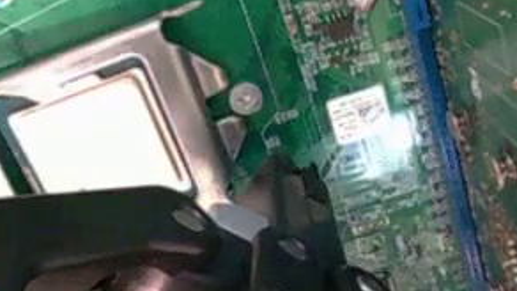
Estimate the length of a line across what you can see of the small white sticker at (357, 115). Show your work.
Physical size ≈ 1.3 cm
Opposite edges: (331, 125), (386, 106)
Size in the image = sqrt((386 - 331)^2 + (125 - 106)^2) = 58 px
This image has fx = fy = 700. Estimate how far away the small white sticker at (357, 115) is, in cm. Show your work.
Depth = focal length * physical size / size in the image = 700 * 1.3 / 58 = 15.7 cm
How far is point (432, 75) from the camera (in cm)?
14.5
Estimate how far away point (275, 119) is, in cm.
16.0
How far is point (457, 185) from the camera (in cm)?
16.3
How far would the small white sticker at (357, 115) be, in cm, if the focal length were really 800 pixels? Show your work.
Depth = focal length * physical size / size in the image = 800 * 1.3 / 58 = 17.9 cm
